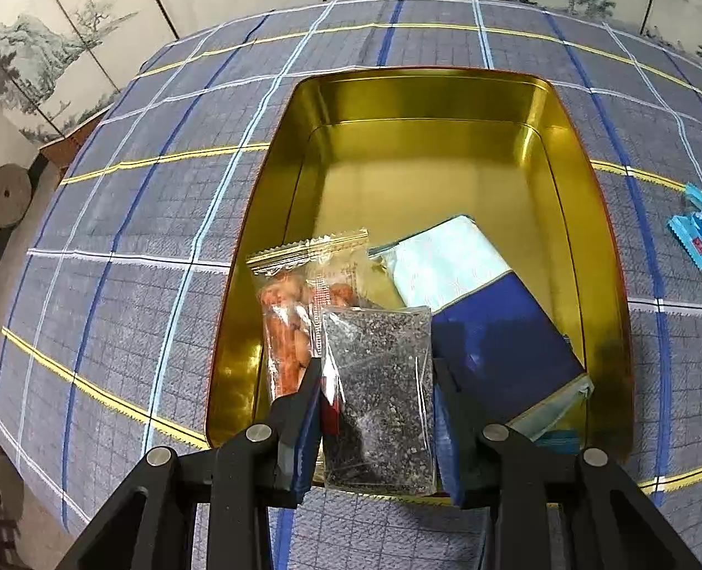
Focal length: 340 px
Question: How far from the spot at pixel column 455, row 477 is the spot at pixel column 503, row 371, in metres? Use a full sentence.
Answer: From the spot at pixel column 503, row 371 to the spot at pixel column 455, row 477 it is 0.068 m.

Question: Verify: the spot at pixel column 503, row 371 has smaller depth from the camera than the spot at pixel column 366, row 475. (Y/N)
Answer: N

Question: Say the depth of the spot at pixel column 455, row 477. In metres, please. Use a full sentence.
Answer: The spot at pixel column 455, row 477 has a depth from the camera of 0.067 m.

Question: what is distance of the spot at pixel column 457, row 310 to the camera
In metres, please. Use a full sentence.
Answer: The z-distance from the camera to the spot at pixel column 457, row 310 is 0.145 m.

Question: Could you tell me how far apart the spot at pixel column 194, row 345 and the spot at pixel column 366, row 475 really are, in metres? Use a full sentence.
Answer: The distance from the spot at pixel column 194, row 345 to the spot at pixel column 366, row 475 is 0.146 m.

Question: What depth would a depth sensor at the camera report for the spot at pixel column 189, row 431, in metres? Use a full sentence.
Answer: Judging by eye, the spot at pixel column 189, row 431 is 0.174 m from the camera.

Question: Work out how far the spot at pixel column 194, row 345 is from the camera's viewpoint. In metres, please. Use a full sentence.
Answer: The spot at pixel column 194, row 345 sits 0.195 m from the camera.

